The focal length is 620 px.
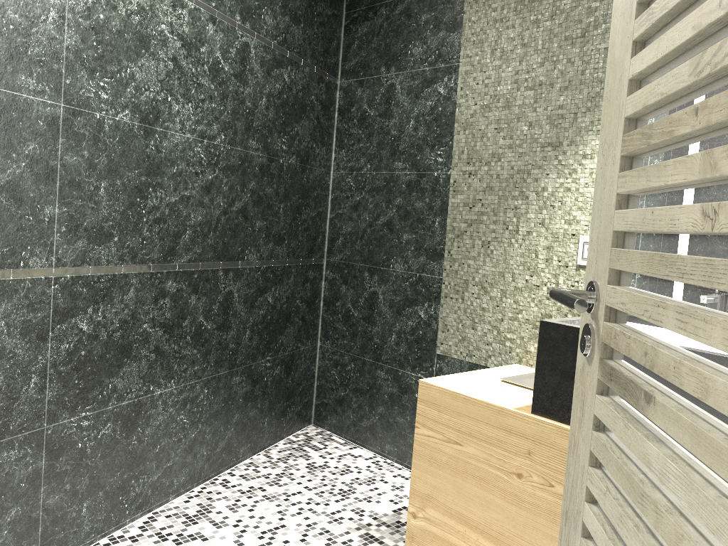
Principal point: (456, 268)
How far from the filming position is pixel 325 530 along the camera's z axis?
105 inches

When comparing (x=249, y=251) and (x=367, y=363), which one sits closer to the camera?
(x=249, y=251)

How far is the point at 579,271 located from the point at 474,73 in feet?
3.84

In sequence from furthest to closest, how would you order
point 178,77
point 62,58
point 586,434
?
point 178,77 > point 62,58 > point 586,434

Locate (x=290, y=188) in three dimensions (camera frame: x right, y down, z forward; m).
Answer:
(-0.93, -0.45, 3.48)

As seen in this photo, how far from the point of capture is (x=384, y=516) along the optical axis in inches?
112

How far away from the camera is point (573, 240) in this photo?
107 inches

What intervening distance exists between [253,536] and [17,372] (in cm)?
111

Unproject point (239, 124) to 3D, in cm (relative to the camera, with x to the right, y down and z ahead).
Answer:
(-104, -69, 299)

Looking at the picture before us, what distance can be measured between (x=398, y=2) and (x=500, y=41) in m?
0.84

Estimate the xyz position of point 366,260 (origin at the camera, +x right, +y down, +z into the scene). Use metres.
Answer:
(-0.54, -0.05, 3.68)

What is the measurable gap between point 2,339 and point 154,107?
1026 mm

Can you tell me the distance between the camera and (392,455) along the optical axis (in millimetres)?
3499

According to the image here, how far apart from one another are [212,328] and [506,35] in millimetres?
1986

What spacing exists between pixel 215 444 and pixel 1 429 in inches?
45.7

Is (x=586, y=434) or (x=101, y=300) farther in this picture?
(x=101, y=300)

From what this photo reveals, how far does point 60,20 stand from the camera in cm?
204

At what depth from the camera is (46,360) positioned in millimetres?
2112

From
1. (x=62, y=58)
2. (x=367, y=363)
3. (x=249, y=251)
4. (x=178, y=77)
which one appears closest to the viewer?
(x=62, y=58)

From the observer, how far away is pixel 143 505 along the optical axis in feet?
8.63

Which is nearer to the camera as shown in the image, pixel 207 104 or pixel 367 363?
pixel 207 104

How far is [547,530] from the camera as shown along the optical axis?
204 cm

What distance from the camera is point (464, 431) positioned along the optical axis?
2288mm
